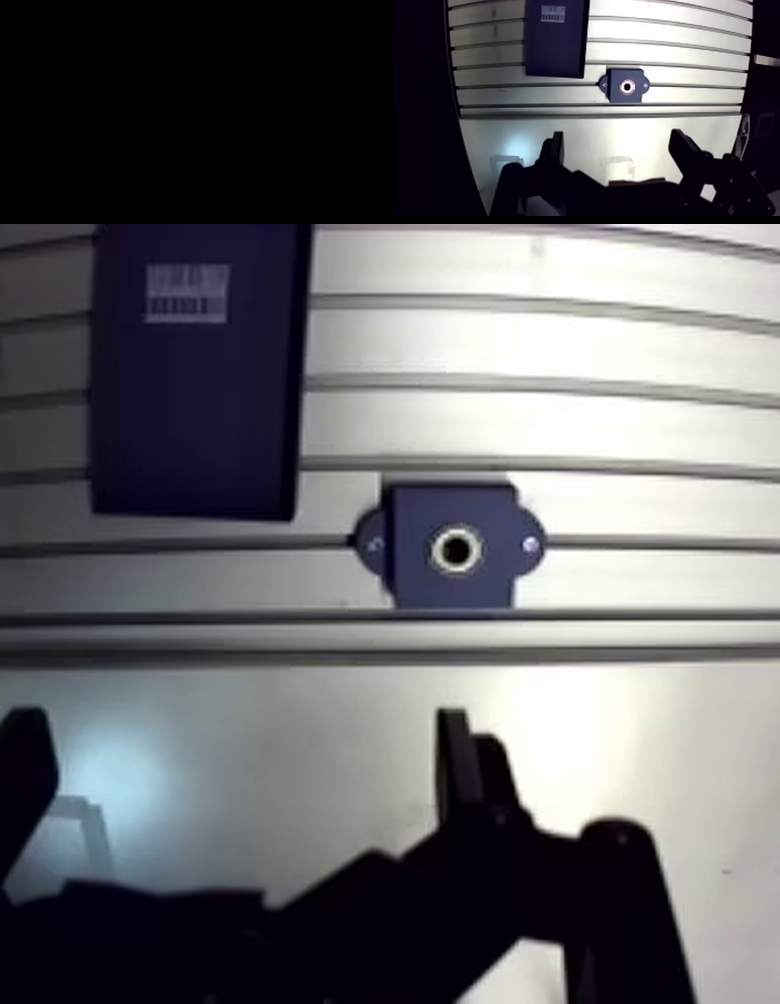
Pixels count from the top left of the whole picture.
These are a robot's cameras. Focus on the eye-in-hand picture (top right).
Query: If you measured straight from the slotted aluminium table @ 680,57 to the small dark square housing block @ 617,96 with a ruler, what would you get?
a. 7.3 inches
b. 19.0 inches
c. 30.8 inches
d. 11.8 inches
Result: a
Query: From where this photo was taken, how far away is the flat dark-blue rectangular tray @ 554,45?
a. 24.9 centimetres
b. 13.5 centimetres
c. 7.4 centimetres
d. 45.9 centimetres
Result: d
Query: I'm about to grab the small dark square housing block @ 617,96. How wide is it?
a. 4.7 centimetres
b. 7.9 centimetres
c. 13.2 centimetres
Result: b
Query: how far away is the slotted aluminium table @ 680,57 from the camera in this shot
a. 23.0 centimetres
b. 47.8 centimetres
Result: b
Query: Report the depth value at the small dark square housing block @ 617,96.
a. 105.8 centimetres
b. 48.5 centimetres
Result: b
